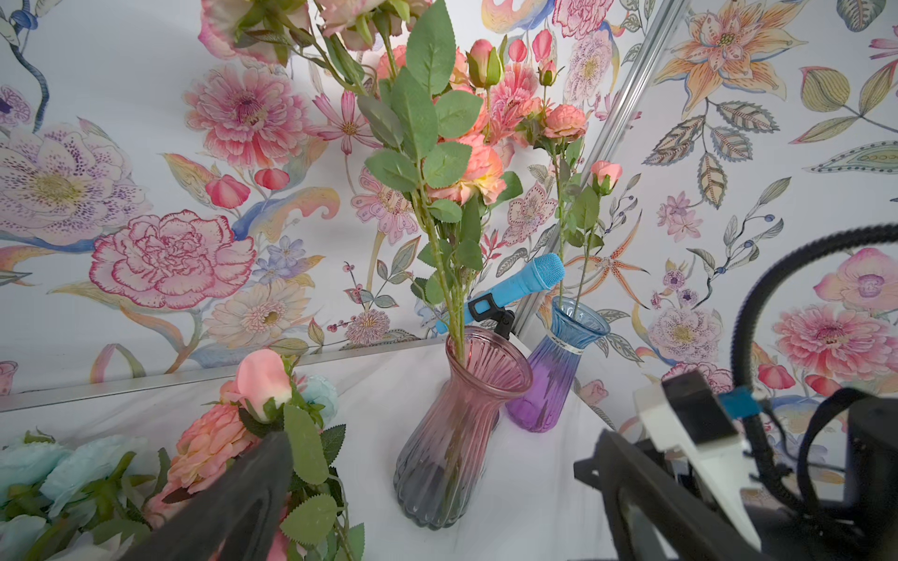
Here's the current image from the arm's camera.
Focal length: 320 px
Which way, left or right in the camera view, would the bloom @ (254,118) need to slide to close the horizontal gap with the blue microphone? right
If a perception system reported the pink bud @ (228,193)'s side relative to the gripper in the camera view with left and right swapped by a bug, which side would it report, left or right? right
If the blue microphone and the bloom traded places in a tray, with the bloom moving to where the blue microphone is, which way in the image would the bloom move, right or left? right
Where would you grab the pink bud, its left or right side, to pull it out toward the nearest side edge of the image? left
